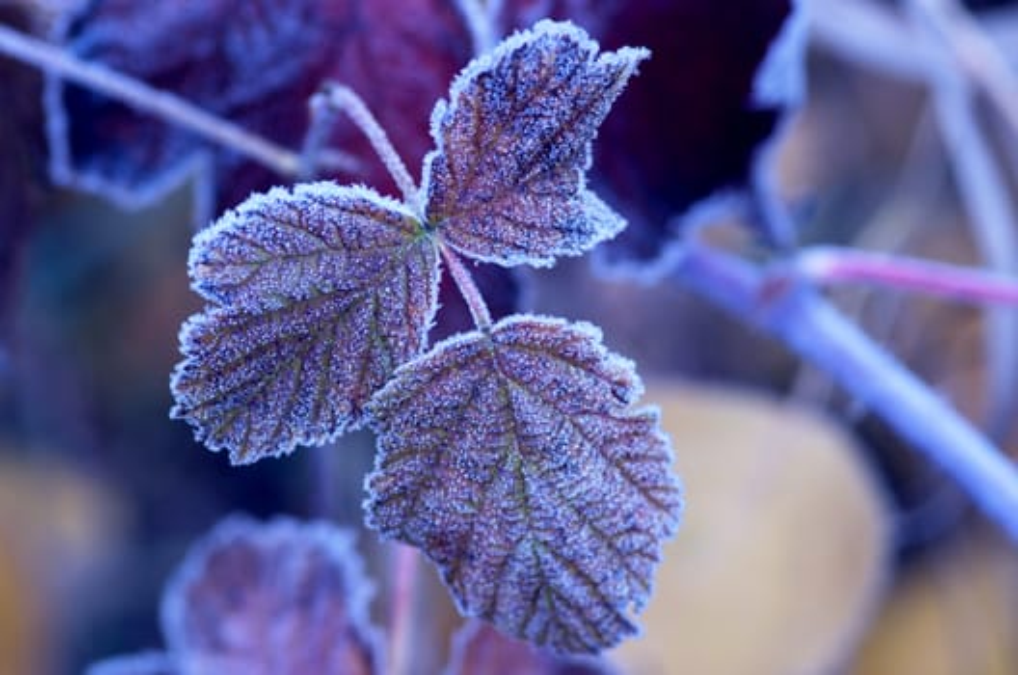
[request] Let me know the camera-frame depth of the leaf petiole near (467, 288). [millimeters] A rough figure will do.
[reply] About 227 mm
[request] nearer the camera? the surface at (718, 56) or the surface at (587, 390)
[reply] The surface at (587, 390)
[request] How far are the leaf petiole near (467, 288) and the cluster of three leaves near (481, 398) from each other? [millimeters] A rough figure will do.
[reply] About 14 mm
